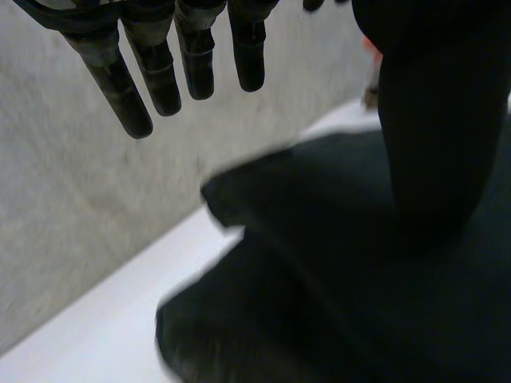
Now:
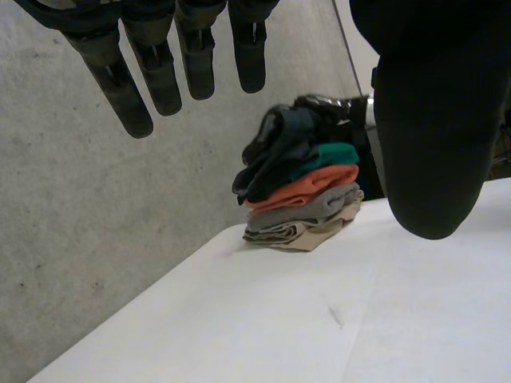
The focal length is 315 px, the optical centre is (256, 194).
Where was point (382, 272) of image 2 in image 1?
out of view
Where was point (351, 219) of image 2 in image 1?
out of view
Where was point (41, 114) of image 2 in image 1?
out of view
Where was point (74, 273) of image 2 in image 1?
[174, 149]
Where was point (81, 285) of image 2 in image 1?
[182, 162]
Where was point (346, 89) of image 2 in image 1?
out of view
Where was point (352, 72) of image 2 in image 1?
out of view
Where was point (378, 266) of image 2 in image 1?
out of view
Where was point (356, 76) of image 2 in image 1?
out of view
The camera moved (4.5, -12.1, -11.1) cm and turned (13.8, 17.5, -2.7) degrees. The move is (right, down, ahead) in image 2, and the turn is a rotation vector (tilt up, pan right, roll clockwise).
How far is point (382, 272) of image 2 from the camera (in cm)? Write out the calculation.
Match in image 1: out of view, so can't triangulate
Depth by eye ≈ 45.2 cm
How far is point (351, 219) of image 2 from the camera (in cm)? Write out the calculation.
Match in image 1: out of view, so can't triangulate
Depth by eye ≈ 67.4 cm
